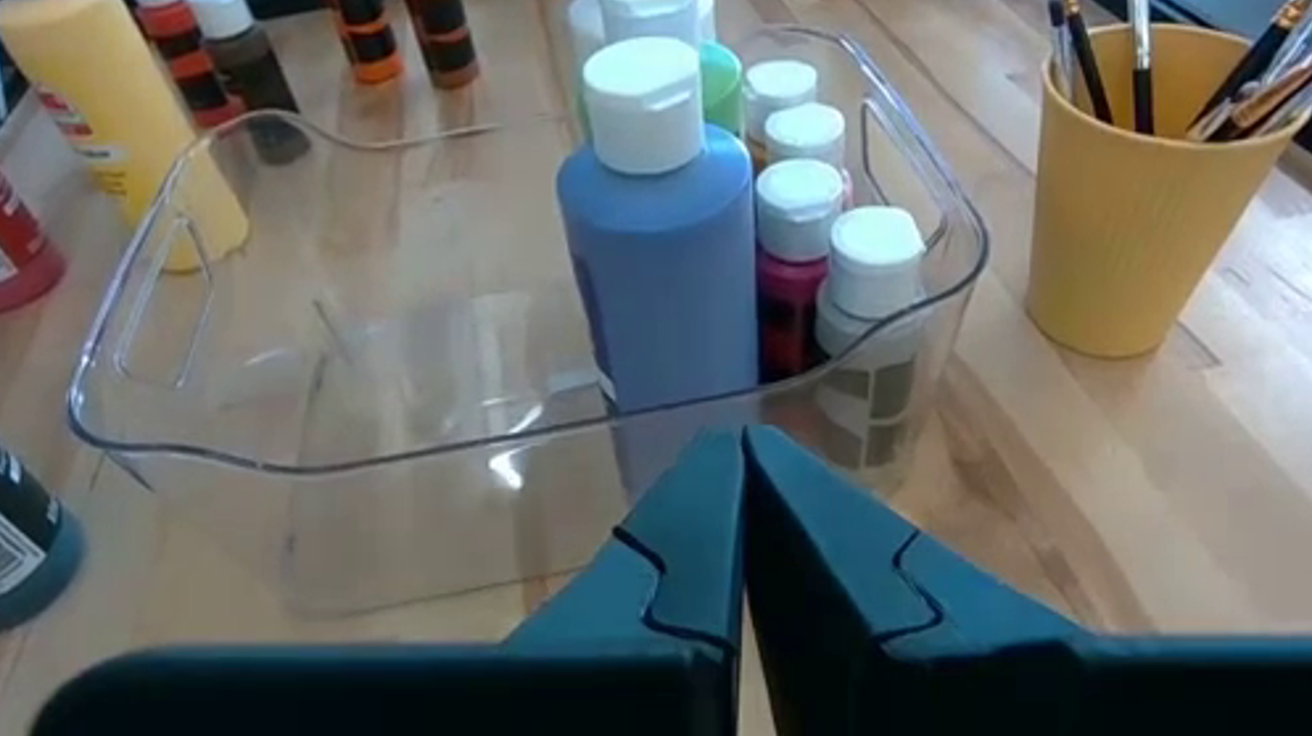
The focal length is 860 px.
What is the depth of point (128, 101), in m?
0.377
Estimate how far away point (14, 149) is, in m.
0.548
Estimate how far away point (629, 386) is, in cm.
24.3
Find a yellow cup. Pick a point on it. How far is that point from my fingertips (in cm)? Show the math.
Where the fingertips would meet: at (759, 465), depth ≈ 10.9 cm
Yellow cup: at (1144, 196), depth ≈ 27.7 cm
Forward = object depth - fingertip depth = 27.7 - 10.9 = 16.8 cm
Right of the fingertips ≈ 14.1 cm
Down from the fingertips ≈ -5.8 cm
Total distance = √(forward² + right² + down²) = √(16.8² + 14.1² + (-5.8)²) = 22.7 cm
